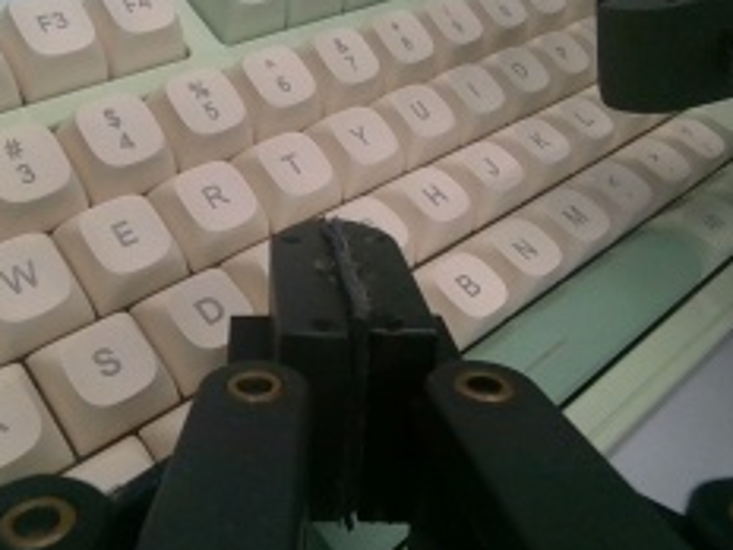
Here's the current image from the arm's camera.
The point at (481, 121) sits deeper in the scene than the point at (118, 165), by 2.0in.
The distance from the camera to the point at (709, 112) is 8.0in.
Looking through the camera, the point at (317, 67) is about 5.9in away.
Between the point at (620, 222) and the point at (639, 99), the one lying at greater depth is the point at (620, 222).
